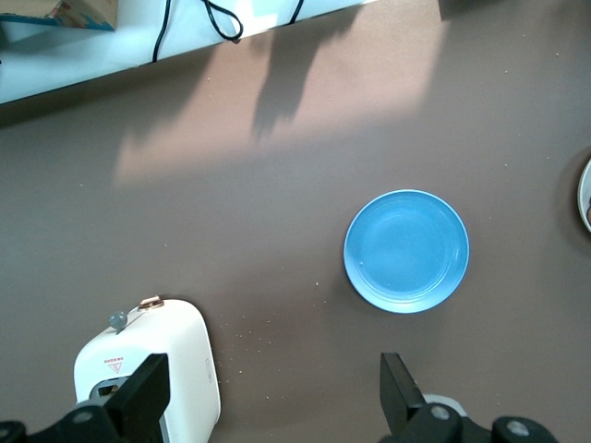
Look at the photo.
Edge to edge, the blue plate spans 20 centimeters.
